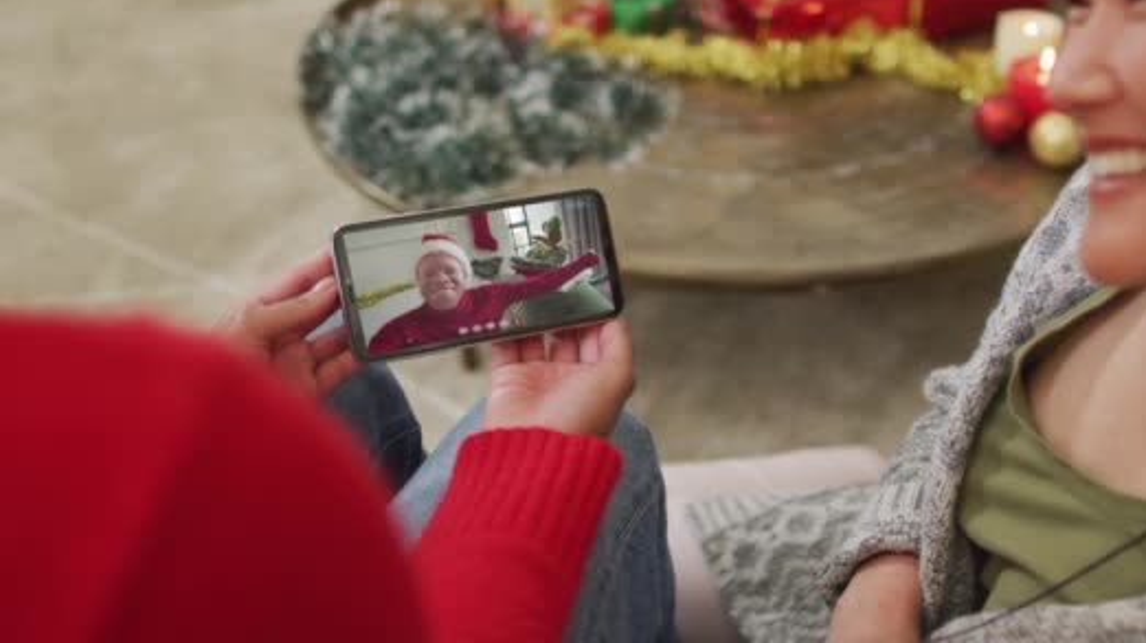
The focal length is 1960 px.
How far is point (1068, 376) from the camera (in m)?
1.194
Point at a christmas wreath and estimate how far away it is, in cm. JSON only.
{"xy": [464, 102], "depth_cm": 186.6}
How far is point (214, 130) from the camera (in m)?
2.344
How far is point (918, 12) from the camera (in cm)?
191.1
